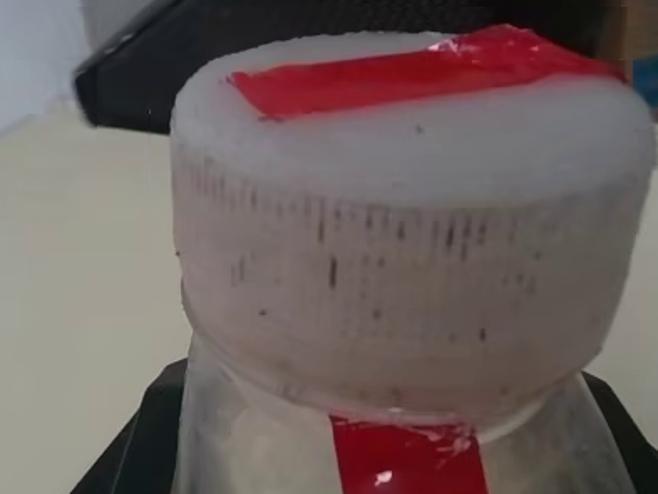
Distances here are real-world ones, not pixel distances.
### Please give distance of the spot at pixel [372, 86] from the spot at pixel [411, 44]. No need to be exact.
1 cm.

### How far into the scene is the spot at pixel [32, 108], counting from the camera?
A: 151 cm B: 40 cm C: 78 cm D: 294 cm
C

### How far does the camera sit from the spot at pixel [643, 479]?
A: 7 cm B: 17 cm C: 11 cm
A

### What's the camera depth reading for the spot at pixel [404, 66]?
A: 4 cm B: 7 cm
B

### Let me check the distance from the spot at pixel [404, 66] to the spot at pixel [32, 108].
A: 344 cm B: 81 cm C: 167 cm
B

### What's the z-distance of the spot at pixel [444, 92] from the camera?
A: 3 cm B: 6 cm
B

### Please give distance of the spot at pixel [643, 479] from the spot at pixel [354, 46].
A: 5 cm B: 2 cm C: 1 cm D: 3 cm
A

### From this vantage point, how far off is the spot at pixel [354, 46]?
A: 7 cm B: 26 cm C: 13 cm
A

